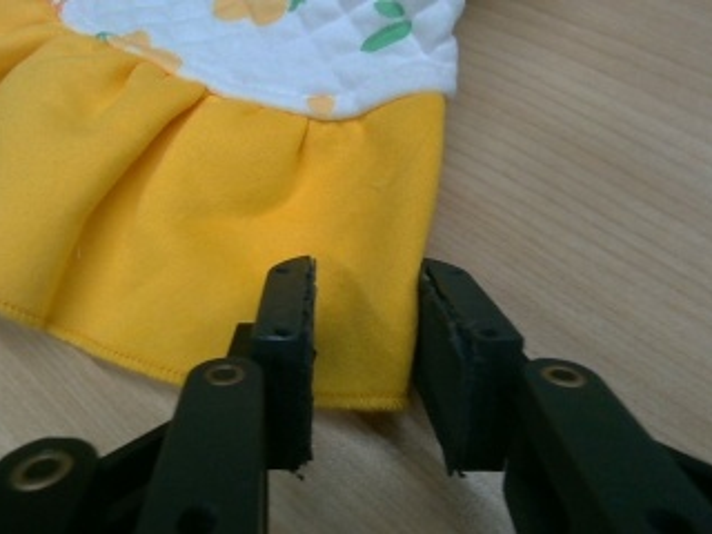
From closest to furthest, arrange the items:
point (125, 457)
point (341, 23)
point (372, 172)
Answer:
point (125, 457), point (372, 172), point (341, 23)

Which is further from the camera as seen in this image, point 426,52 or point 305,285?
point 426,52

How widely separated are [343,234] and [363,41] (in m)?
0.063

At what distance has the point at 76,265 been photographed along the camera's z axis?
3.94 inches

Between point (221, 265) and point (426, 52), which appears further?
point (426, 52)

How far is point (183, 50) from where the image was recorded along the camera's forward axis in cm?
13.9

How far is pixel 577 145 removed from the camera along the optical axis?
13.7 cm

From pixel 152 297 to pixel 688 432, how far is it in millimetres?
116

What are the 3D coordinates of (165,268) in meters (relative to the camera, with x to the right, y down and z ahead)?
(-0.040, 0.000, 0.099)

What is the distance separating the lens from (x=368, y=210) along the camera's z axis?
0.350ft

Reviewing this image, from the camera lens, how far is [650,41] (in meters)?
0.155

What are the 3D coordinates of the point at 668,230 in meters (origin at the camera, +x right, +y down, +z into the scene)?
(0.079, -0.009, 0.127)

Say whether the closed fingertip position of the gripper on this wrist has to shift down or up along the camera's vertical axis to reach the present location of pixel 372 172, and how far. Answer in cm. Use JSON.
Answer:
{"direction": "up", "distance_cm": 3.1}

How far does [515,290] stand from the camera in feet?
0.389

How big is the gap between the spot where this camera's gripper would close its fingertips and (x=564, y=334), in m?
0.048

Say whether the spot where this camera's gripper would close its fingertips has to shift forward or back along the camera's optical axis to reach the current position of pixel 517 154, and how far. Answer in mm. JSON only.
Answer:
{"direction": "forward", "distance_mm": 23}

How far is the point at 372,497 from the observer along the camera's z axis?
98 millimetres

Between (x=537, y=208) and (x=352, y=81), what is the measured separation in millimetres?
59

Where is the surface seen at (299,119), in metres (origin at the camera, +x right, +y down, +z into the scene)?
(-0.015, -0.039, 0.125)

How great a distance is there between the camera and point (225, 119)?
12.3cm

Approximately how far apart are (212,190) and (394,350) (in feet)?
0.181

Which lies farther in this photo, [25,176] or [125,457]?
[25,176]

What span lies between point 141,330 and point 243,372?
0.037 metres

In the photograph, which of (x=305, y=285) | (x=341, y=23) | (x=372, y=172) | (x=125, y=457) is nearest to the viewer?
(x=125, y=457)

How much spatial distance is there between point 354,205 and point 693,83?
0.372ft

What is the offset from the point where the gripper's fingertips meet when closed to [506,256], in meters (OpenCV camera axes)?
(0.036, -0.011, 0.010)

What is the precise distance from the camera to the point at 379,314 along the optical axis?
93 millimetres
